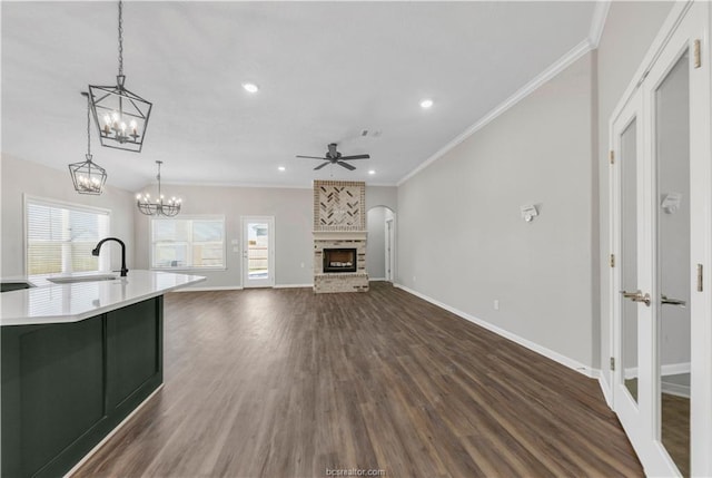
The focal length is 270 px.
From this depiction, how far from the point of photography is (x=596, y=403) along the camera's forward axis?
2.08 m

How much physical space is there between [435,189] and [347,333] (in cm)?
342

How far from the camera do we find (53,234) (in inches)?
201

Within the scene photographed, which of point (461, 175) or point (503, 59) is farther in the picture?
point (461, 175)

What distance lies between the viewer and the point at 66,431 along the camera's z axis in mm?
1479

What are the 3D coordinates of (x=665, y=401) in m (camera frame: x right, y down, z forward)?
(1.54, 0.81, 1.33)

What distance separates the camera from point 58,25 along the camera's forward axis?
2.12m

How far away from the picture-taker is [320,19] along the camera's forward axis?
2.12 m

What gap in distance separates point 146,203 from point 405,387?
7018 millimetres

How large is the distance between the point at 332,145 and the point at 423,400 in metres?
3.86

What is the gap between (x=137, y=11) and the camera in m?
2.02

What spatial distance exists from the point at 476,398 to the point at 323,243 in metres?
5.48

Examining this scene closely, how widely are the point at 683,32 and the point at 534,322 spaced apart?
2.77 m

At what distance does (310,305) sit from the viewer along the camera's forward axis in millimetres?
5680

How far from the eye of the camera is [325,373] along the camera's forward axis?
262 cm

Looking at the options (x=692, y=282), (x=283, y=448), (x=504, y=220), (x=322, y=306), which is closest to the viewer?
(x=692, y=282)

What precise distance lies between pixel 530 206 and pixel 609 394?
74.4 inches

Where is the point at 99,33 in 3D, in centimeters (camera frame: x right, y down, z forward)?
(-213, -170, 222)

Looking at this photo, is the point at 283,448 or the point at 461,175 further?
the point at 461,175

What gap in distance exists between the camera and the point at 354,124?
13.1ft

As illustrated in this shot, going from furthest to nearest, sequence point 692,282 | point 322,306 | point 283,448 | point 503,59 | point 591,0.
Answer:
point 322,306 > point 503,59 > point 591,0 > point 283,448 > point 692,282

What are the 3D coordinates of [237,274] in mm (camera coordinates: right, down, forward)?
(-3460, 1040, 7793)
